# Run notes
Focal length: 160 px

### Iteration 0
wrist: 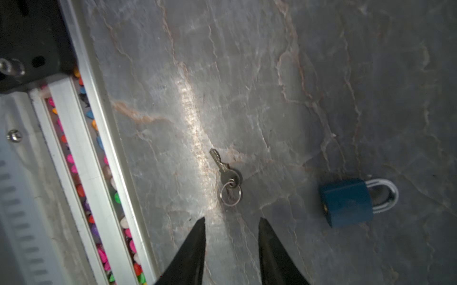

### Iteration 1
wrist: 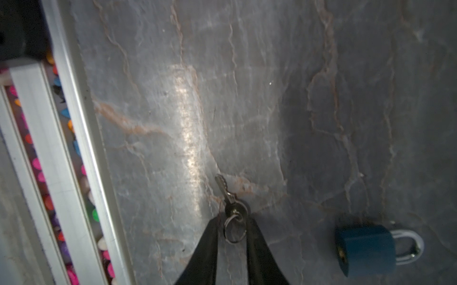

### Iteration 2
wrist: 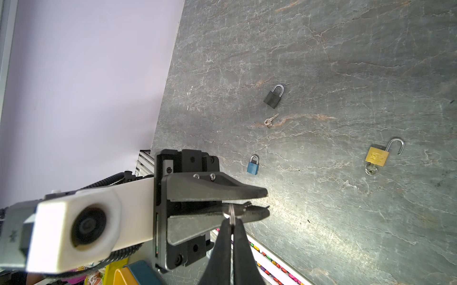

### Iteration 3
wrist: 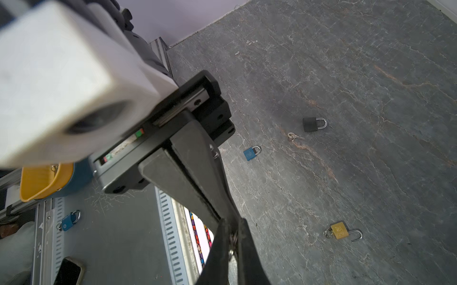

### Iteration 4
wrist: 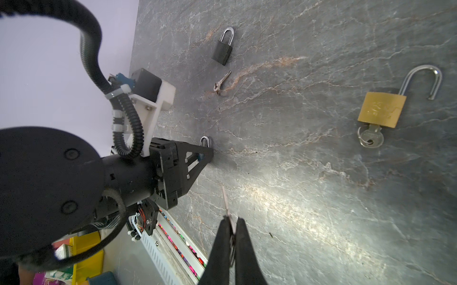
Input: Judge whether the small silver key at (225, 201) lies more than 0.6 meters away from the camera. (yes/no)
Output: No
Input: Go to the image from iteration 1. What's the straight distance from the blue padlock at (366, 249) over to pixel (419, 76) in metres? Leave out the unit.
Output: 0.087
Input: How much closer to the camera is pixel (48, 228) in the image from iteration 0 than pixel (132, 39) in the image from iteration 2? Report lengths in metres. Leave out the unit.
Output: 0.421
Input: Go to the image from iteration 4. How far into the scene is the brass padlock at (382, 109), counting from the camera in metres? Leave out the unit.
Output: 0.130
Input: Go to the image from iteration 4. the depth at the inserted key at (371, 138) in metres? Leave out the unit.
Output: 0.137
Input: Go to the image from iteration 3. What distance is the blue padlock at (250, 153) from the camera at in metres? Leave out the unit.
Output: 0.406
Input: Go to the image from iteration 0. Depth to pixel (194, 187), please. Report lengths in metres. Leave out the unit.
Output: 0.119
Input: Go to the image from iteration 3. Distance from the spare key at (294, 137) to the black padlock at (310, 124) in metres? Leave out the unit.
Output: 0.046
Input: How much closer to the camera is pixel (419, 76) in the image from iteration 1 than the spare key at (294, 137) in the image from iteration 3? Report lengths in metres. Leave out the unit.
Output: 0.318
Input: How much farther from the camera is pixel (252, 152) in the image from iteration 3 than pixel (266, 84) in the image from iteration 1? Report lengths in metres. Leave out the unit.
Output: 0.319
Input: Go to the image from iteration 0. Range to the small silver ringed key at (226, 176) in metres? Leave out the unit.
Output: 0.114
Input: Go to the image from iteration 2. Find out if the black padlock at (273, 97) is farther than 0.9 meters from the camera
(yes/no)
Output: No
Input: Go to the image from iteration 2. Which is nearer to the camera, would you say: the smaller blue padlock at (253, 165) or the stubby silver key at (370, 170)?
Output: stubby silver key
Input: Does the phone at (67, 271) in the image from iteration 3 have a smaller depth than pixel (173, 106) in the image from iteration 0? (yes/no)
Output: No
